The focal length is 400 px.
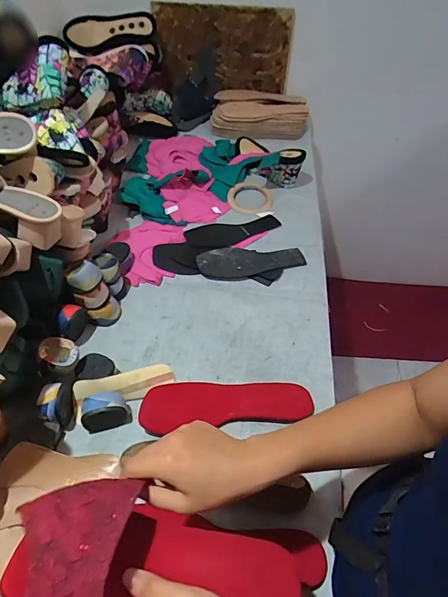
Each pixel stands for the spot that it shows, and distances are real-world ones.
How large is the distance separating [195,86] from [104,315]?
32.40 inches

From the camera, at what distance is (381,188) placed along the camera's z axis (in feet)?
5.28

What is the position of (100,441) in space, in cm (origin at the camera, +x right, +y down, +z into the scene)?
(-17.7, 20.4, 56.5)

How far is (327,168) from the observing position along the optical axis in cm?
150.8

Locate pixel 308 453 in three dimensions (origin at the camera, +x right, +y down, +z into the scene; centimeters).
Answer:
(7.8, 14.2, 36.2)

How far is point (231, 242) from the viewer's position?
82.0 cm

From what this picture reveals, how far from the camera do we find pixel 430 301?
1742 millimetres

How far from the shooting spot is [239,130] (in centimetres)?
110.4

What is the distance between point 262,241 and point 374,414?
506 millimetres

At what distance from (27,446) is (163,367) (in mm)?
211

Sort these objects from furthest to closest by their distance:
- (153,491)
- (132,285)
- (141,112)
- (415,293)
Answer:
(415,293)
(141,112)
(132,285)
(153,491)

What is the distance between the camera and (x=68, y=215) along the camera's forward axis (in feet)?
2.05

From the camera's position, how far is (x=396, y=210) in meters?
1.68

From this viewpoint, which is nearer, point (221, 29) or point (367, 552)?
point (367, 552)

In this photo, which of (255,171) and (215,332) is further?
(255,171)

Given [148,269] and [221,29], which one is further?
[221,29]

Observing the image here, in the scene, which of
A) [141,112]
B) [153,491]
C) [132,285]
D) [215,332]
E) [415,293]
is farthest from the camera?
[415,293]

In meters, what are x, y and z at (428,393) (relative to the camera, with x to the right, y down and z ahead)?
(0.188, 0.087, 0.363)

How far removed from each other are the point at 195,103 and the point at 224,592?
1.19m

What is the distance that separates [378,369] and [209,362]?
1.13m

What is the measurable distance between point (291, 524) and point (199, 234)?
0.56 metres

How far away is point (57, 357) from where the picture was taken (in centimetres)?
57.2

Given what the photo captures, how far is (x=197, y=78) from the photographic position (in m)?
1.16
